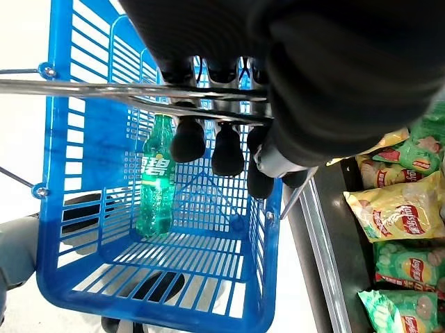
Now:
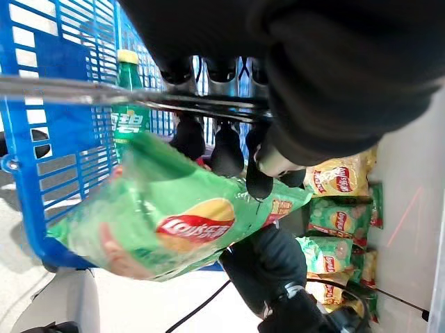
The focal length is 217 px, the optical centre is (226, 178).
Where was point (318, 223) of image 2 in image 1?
[387, 272]
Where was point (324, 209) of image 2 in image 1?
[392, 255]
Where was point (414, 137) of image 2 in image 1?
out of view
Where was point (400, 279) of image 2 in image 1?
out of view
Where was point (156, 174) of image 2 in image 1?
moved
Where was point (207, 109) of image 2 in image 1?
moved
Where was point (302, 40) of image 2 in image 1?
on the gripper
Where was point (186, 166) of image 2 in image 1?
moved
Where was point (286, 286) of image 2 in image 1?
out of view
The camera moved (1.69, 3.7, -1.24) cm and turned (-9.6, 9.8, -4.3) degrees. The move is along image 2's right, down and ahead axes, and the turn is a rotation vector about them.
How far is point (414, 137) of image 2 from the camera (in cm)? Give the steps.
Same point in image 1: out of view, so can't triangulate
Depth by eye ≈ 59.8 cm
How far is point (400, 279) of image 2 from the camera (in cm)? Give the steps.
Same point in image 1: out of view, so can't triangulate
Depth by eye ≈ 73.0 cm
